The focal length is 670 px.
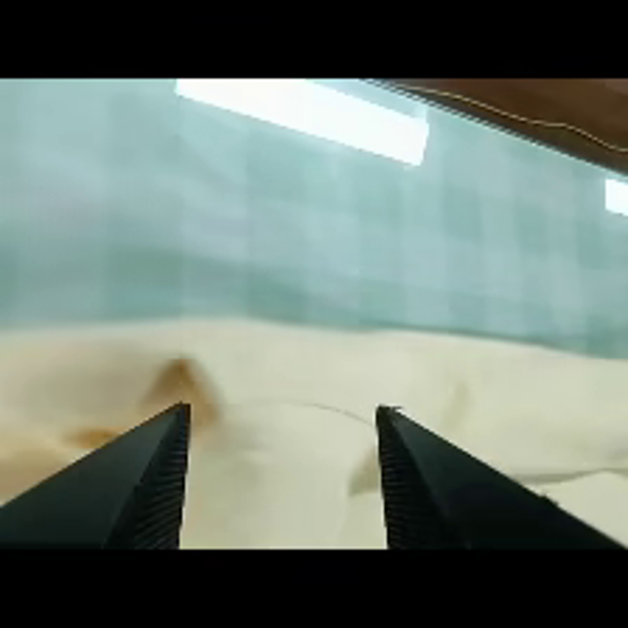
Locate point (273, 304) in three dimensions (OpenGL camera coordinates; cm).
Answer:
(-1.0, 1.1, -36.0)

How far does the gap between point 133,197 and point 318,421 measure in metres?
0.153

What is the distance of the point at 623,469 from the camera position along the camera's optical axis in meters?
0.522

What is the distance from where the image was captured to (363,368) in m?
0.389

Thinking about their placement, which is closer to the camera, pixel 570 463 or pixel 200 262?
pixel 200 262

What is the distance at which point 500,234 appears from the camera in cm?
47.9

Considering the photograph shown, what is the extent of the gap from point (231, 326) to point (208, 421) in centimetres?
5.0

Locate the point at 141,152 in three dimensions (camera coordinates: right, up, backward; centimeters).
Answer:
(-7.4, 8.5, -33.2)

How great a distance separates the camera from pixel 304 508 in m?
0.357

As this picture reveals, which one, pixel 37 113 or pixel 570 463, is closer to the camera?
pixel 37 113

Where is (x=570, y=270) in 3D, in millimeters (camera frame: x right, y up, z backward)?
(214, 42, -520)

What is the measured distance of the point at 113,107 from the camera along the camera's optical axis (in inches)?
12.89

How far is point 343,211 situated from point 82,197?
155mm

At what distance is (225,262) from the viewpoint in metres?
0.347

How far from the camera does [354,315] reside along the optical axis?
1.281ft

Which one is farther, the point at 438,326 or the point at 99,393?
the point at 438,326

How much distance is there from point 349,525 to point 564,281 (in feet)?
0.881

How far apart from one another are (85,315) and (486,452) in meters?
0.273

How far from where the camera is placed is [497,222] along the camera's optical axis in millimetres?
479

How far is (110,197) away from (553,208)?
355 mm

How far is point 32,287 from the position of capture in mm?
291
